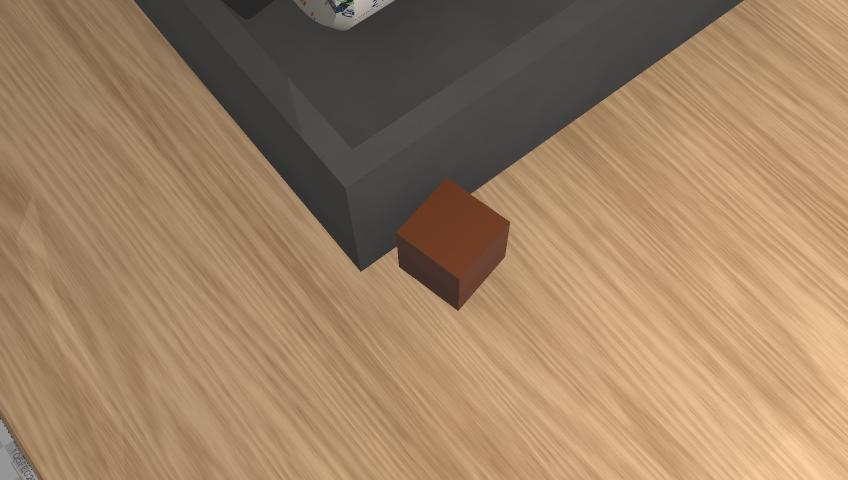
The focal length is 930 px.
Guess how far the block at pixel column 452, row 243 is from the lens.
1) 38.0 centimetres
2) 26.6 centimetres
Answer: 1)
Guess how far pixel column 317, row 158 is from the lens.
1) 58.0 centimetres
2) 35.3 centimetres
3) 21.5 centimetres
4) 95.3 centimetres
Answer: 2)
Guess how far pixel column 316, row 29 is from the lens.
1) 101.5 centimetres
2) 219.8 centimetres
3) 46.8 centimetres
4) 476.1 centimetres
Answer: 3)
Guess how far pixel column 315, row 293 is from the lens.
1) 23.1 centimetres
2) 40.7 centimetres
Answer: 2)
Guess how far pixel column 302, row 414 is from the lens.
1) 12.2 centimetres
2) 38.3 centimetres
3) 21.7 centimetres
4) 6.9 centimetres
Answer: 2)
